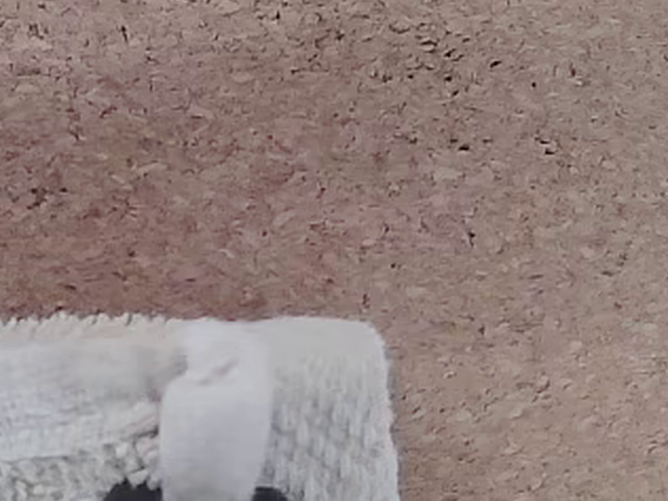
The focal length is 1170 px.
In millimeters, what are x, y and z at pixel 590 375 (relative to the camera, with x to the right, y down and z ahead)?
(31, 15, 134)

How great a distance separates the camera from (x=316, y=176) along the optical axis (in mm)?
132

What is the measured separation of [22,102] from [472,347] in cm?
5.9

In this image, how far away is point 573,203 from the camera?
13.4cm

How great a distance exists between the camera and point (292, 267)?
0.431 ft

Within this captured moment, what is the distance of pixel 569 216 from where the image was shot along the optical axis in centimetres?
13.4

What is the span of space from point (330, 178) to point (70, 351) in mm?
44

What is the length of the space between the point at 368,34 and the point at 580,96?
0.086 feet

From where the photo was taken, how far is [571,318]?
0.439ft

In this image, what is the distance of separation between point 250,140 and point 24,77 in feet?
0.089

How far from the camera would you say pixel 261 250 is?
0.131 meters

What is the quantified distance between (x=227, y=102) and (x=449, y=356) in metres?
0.038

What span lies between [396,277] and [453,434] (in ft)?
0.063

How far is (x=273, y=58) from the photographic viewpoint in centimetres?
13.2

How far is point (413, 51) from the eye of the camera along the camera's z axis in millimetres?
134

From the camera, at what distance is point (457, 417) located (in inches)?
5.20

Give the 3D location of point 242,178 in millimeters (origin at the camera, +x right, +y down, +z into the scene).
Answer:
(-10, -8, 131)

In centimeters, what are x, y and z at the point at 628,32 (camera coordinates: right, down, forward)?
(3.7, -2.6, 13.6)
